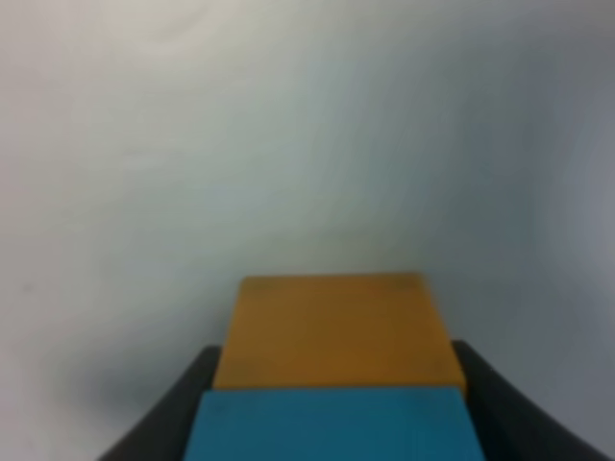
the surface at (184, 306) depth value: 0.125 meters
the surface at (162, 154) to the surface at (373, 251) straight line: 0.047 meters
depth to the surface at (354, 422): 0.088 meters
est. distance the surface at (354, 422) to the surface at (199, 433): 0.023 meters
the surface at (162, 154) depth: 0.112 meters
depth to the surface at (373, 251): 0.121 meters
